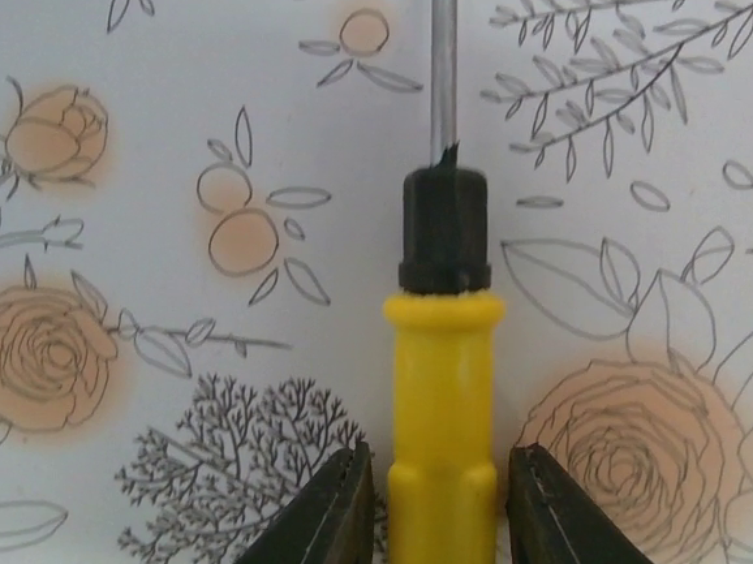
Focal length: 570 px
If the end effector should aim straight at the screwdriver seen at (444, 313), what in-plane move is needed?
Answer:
Right by 0.0 cm / up by 3.0 cm.
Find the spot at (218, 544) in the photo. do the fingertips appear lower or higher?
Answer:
Higher.
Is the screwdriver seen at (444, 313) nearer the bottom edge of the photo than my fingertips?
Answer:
No.
